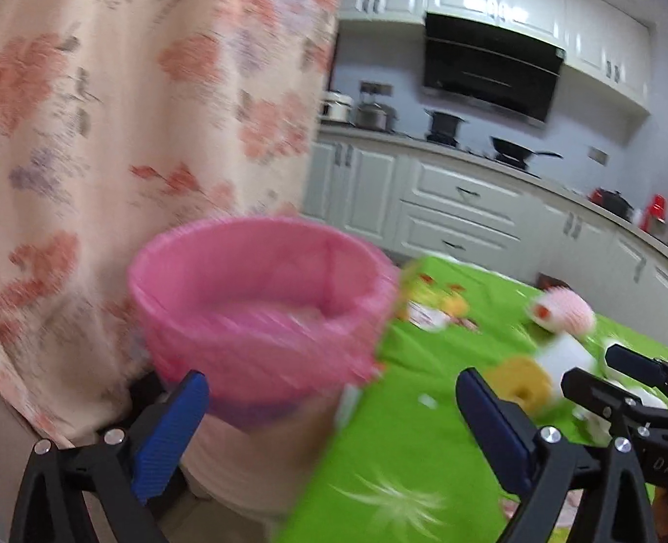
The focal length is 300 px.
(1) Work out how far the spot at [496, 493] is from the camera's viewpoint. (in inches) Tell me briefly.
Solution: The depth of the spot at [496, 493] is 6.0 in.
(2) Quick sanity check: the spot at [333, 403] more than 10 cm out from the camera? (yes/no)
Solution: yes
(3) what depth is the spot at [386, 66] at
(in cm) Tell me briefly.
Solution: From the lens, the spot at [386, 66] is about 186.2 cm away.
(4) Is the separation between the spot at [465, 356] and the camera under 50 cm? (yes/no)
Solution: yes
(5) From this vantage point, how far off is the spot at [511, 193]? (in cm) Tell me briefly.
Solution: Measured from the camera, the spot at [511, 193] is 140.9 cm away.
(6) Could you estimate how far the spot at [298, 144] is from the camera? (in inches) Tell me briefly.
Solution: Seen from the camera, the spot at [298, 144] lies at a depth of 22.6 in.
